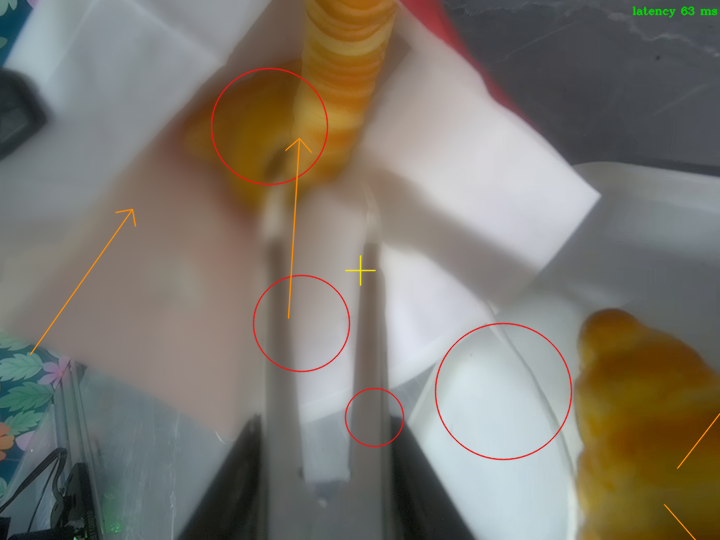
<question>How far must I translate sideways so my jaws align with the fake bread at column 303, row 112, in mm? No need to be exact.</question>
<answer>Left by 8mm.</answer>
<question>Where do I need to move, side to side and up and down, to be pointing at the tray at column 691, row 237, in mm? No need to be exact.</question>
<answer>Right by 155mm; up by 21mm.</answer>
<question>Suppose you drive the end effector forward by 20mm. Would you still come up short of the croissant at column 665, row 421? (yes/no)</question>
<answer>No.</answer>
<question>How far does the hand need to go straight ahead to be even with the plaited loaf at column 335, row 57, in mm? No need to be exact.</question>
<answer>~119mm.</answer>
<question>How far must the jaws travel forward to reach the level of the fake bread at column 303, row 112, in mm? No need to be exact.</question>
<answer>~141mm.</answer>
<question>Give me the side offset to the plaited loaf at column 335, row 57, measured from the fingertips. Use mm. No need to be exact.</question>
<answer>Right by 8mm.</answer>
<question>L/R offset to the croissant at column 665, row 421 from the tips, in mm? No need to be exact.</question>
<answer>Right by 106mm.</answer>
